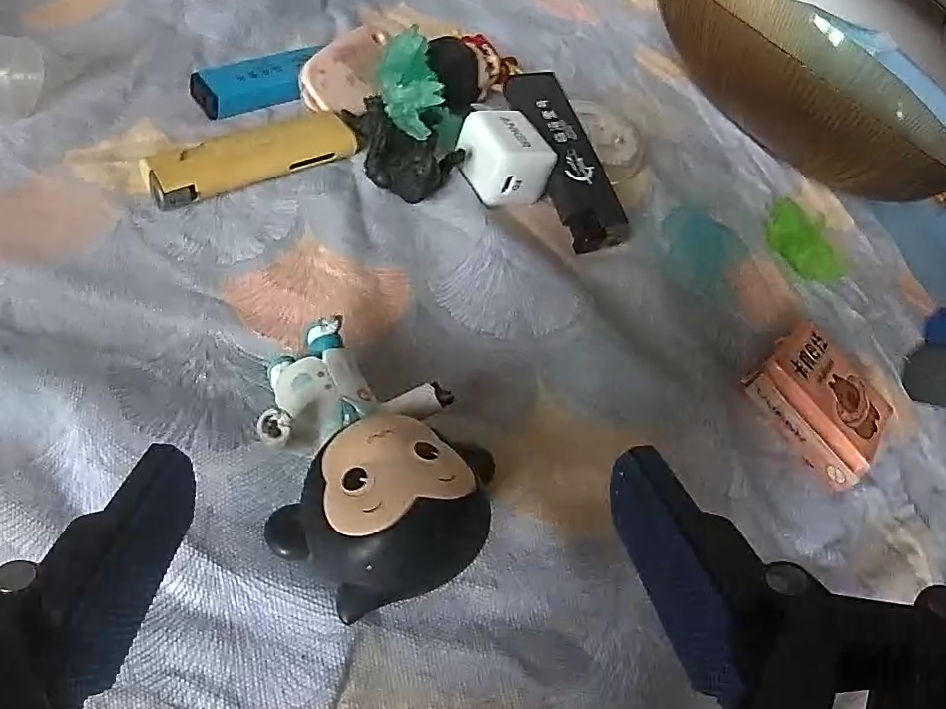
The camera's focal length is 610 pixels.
**Question:** how wide the white charger cube at <511, 163> is? Say it as you would aloud.
**Answer:** Three centimetres.

